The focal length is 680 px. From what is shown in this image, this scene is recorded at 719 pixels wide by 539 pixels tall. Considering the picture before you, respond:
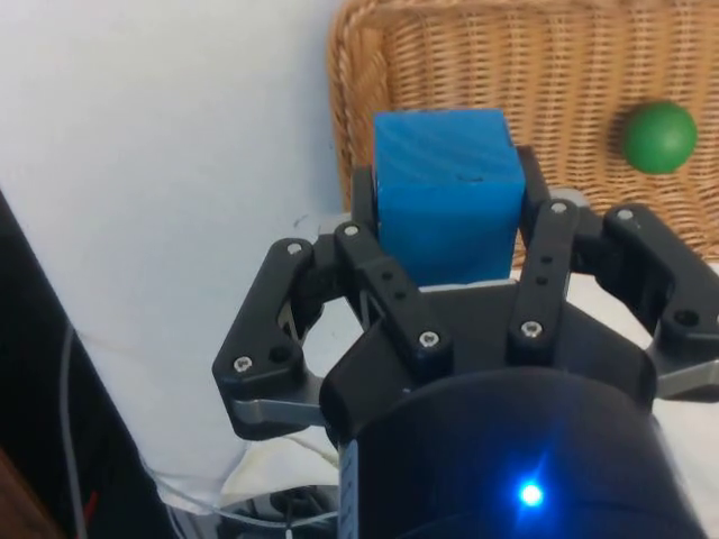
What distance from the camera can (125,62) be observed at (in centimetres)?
45.2

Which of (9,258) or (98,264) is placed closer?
(98,264)

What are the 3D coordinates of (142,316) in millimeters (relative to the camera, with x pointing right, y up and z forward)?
(-195, -31, 609)

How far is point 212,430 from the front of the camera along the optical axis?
0.72 m

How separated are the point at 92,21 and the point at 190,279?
21.5 centimetres

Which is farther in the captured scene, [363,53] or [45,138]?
[45,138]

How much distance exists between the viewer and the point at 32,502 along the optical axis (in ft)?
3.02

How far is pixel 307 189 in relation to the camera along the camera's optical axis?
507 mm

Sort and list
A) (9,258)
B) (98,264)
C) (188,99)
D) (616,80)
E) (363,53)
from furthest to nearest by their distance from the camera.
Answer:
1. (9,258)
2. (98,264)
3. (188,99)
4. (616,80)
5. (363,53)

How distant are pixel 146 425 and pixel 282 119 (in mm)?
397

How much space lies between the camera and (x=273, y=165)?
49.6 centimetres

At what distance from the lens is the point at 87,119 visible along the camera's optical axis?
483 millimetres

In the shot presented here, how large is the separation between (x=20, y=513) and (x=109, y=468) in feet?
0.51

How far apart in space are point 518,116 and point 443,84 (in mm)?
53

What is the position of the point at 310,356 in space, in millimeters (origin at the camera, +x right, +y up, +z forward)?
(-47, -69, 629)

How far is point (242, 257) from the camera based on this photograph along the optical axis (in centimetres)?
55.6

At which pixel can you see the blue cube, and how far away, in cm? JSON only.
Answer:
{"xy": [448, 190], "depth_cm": 19.1}

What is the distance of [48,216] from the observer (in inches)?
21.38
